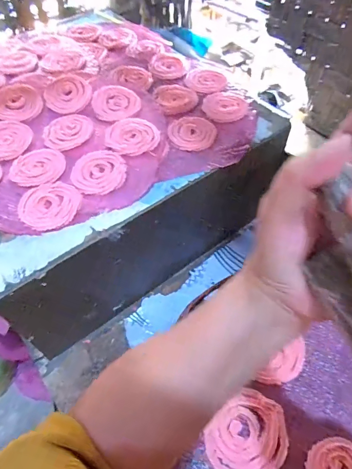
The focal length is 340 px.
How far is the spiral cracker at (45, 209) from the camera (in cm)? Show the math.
Edge pixels: (17, 206), (80, 206)
True span ~ 8.4 cm
Span in pixels = 80 - 17 = 63 px
Distance from the camera = focal length * true span / span in pixels = 340 * 8.4 / 63 = 45.3 cm
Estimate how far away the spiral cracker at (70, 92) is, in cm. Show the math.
Edge pixels: (43, 94), (92, 93)
True span ~ 8.4 cm
Span in pixels = sqrt((92 - 43)**2 + (94 - 93)**2) = 49 px
Distance from the camera = focal length * true span / span in pixels = 340 * 8.4 / 49 = 58.3 cm
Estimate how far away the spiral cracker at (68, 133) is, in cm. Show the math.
Edge pixels: (43, 143), (93, 123)
True span ~ 8.5 cm
Span in pixels = sqrt((93 - 43)**2 + (143 - 123)**2) = 54 px
Distance from the camera = focal length * true span / span in pixels = 340 * 8.5 / 54 = 53.5 cm
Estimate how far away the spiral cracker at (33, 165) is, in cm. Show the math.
Edge pixels: (8, 174), (65, 161)
True span ~ 8.7 cm
Span in pixels = sqrt((65 - 8)**2 + (174 - 161)**2) = 58 px
Distance from the camera = focal length * true span / span in pixels = 340 * 8.7 / 58 = 51.0 cm
